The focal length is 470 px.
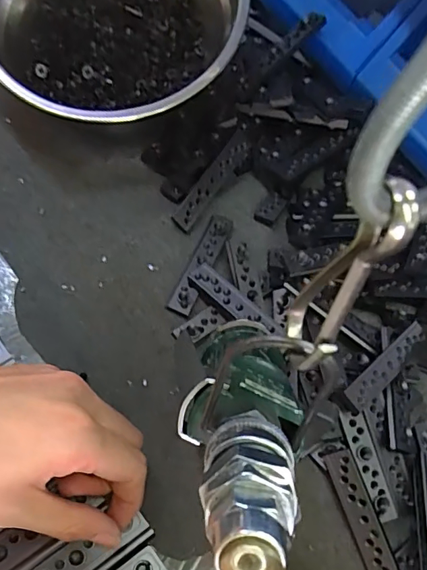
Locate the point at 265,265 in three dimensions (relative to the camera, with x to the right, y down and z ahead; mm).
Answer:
(38, -10, 377)

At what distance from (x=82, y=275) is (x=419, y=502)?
0.277 metres

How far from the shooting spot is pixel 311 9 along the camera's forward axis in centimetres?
44.3

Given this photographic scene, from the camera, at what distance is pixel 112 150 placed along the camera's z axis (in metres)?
0.402

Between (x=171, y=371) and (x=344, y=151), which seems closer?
(x=171, y=371)

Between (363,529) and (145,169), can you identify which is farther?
(145,169)

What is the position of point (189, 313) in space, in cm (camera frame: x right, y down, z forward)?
(-1.8, 2.4, 34.1)

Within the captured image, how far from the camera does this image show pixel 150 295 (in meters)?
0.347

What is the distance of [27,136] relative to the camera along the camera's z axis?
39.5 cm

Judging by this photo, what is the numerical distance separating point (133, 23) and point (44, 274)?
22.9cm

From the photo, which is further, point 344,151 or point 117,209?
point 344,151

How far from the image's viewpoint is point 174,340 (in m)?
0.332

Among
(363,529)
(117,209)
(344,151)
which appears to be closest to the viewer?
(363,529)

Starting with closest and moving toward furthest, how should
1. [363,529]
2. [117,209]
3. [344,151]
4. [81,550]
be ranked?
[81,550]
[363,529]
[117,209]
[344,151]

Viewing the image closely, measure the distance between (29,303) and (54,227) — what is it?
2.46 inches

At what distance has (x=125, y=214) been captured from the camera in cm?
37.6

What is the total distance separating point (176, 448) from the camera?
29.2cm

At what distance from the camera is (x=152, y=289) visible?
35.1cm

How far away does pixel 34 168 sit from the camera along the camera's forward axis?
379mm

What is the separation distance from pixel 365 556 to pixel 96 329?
0.233 metres

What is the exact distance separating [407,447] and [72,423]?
0.217m

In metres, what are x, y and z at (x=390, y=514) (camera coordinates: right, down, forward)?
(0.113, 0.148, 0.284)
